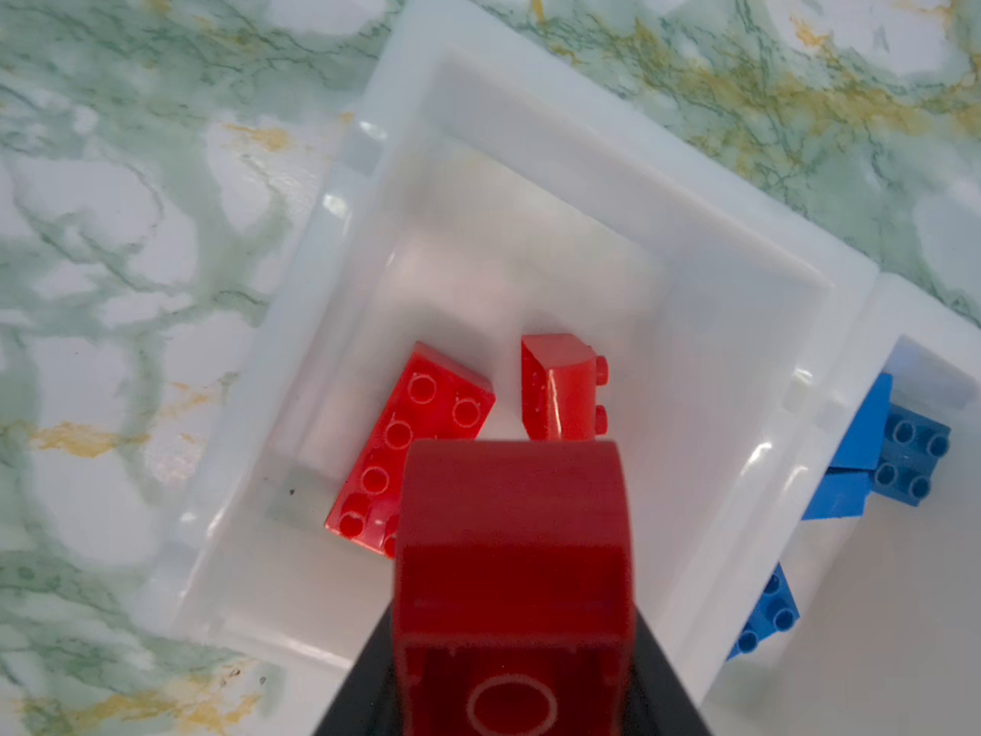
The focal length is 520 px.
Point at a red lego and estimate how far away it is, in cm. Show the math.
Position in the image: (515, 612)
Opposite edges: (393, 621), (635, 621)
Size in the image = 635 - 393 = 242 px
Real size: about 3.1 cm
Depth = focal length * real size / size in the image = 520 * 3.1 / 242 = 6.7 cm
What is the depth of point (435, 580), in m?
0.065
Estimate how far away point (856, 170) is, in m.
0.201
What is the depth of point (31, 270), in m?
0.170
